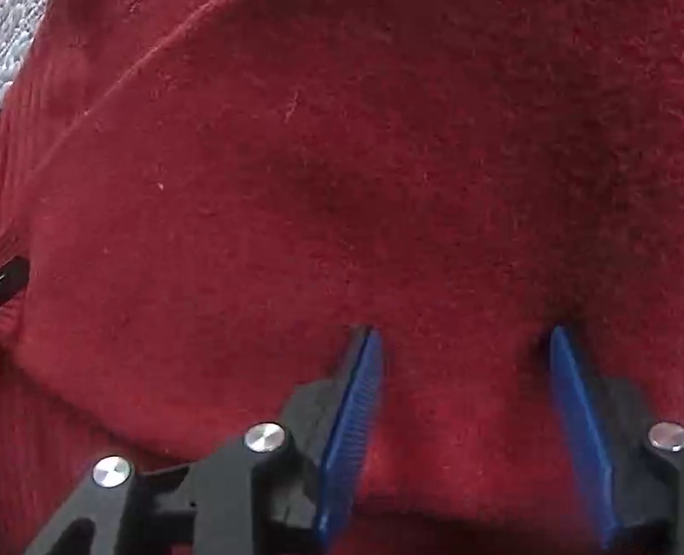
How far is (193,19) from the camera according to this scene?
0.514ft

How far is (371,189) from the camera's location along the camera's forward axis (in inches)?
4.84

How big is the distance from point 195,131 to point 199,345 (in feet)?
0.219

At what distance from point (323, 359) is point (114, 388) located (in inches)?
4.36

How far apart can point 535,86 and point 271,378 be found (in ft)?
0.337

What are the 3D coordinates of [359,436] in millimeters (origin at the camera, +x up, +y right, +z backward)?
(-31, 2, -100)

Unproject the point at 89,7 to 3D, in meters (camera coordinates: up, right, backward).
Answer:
(0.130, -0.140, -0.224)

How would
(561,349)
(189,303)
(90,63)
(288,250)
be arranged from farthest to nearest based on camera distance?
(90,63), (189,303), (288,250), (561,349)

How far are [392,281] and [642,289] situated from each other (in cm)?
5.7

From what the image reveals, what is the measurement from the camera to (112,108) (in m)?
0.197

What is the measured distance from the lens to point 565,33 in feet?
0.296

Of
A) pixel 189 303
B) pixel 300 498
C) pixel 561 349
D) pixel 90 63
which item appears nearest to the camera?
pixel 300 498

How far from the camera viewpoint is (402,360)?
12.3cm

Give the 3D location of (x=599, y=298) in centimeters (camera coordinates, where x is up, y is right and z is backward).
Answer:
(-0.5, 5.2, -9.8)

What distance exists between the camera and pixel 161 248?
173 mm

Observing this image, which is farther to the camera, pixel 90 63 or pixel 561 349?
pixel 90 63

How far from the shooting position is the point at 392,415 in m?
0.124

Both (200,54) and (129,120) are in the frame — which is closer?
(200,54)

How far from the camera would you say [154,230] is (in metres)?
0.175

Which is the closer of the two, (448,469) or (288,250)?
(448,469)

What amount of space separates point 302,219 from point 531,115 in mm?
64

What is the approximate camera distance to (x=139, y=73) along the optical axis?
18.1 cm

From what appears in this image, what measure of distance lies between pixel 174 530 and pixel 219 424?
0.081m
